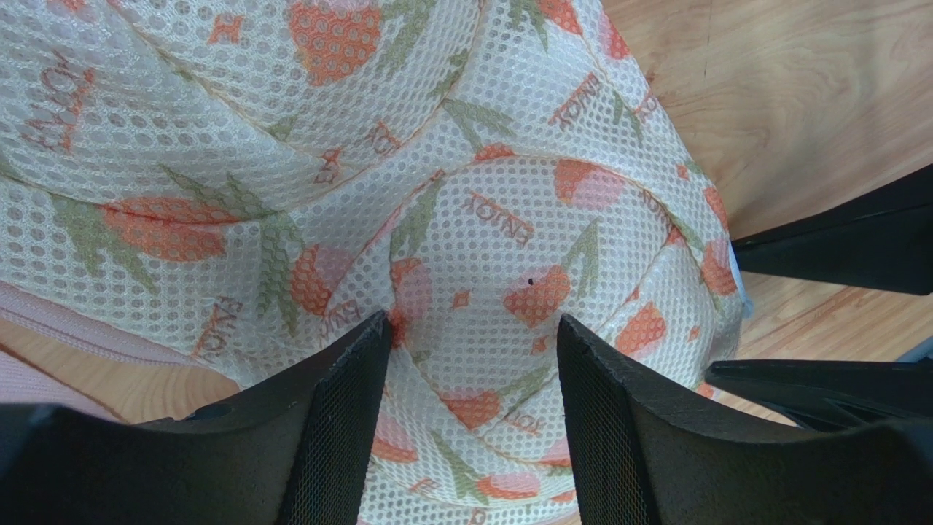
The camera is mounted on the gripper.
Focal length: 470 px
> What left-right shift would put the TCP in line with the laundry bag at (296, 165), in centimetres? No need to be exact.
5 centimetres left
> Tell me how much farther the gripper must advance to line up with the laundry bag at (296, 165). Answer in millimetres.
24 millimetres
